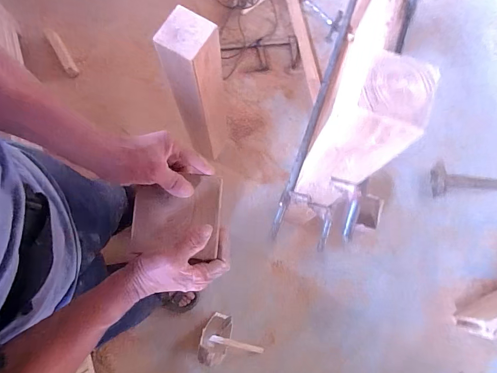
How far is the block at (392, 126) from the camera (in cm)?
61.5
